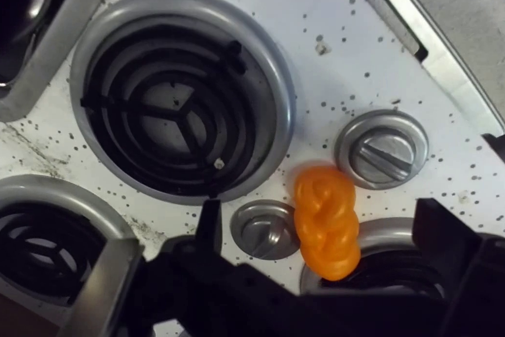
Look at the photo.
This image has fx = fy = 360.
At full length, the orange braided plastic bread measures close to 7.5 cm.
Side to side, the width of the orange braided plastic bread is about 4.0 cm.
